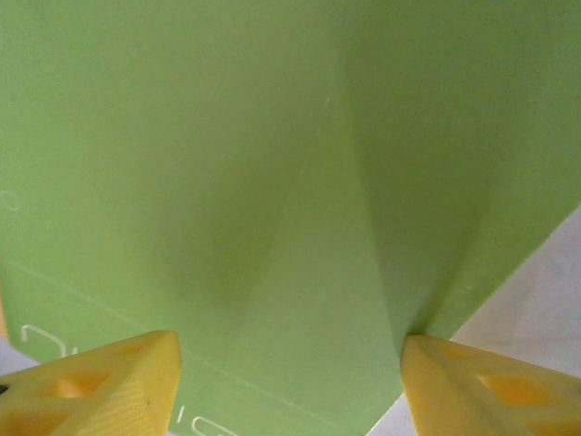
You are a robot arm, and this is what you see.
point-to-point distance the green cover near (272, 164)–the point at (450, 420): 6.3 cm
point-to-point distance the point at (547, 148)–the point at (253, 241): 6.4 cm
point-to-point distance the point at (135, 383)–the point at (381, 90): 7.3 cm
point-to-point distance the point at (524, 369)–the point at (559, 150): 4.3 cm
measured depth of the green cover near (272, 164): 8.1 cm
